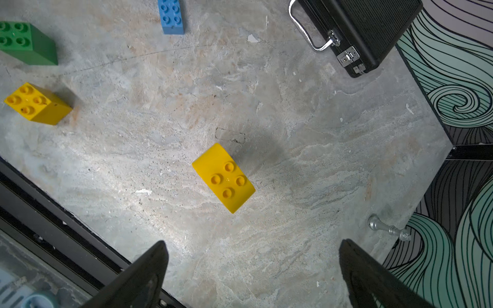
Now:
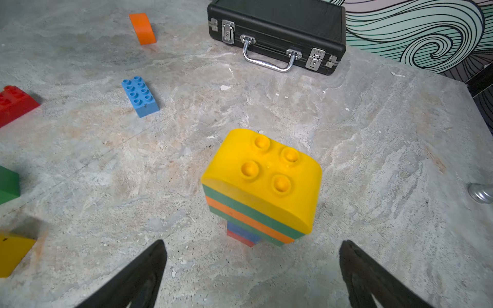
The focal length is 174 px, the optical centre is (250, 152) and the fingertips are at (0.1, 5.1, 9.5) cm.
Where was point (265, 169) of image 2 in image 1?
[224, 181]
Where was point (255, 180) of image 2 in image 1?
[214, 186]
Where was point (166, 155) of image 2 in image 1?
[177, 86]
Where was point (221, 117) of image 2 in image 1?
[234, 72]
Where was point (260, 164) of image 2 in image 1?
[223, 178]
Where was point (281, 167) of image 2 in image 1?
[232, 183]
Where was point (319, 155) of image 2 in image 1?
[293, 146]
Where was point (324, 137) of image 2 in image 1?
[305, 134]
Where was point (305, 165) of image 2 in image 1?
[245, 187]
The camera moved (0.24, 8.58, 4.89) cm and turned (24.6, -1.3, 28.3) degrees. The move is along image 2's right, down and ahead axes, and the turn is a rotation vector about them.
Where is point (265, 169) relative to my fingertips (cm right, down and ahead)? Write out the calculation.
In image 1: (224, 181)
Lens distortion: small
Without the rotation = (224, 181) rotated by (-24.6, 1.3, -28.3) degrees = (264, 277)
Shift in y = 277 - 169 = 108 px
Pixels from centre = 277 - 152 = 125 px
Depth = (focal length * move down - pixels from centre * move ahead) / shift = (174 * 8.58 - 125 * 4.89) / 108 = (1492.92 - 611.25) / 108 = 881.67 / 108 = 8.2 cm
Right of the camera = (x - centre x) * depth / focal length = (265 - 250) * 8.2 / 174 = 0.7 cm
Down from the camera = (y - centre y) * depth / focal length = (169 - 152) * 8.2 / 174 = 0.8 cm
From the fingertips = (right, down, depth) - fingertips = (0.7, 0.8, 8.2) - (0.1, 5.1, 9.5) = (0.6, -4.3, -1.3) cm
Would the fingertips close on that exact spot? no
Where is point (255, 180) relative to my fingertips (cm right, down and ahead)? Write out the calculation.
In image 1: (214, 186)
Lens distortion: small
Without the rotation = (214, 186) rotated by (-24.6, 1.3, -28.3) degrees = (256, 290)
Shift in y = 290 - 180 = 110 px
Pixels from centre = 290 - 152 = 138 px
Depth = (focal length * move down - pixels from centre * move ahead) / shift = (174 * 8.58 - 138 * 4.89) / 110 = (1492.92 - 674.82) / 110 = 818.1 / 110 = 7.4 cm
Right of the camera = (x - centre x) * depth / focal length = (255 - 250) * 7.4 / 174 = 0.2 cm
Down from the camera = (y - centre y) * depth / focal length = (180 - 152) * 7.4 / 174 = 1.2 cm
From the fingertips = (right, down, depth) - fingertips = (0.2, 1.2, 7.4) - (0.1, 5.1, 9.5) = (0.1, -3.9, -2.1) cm
Would the fingertips close on that exact spot? no
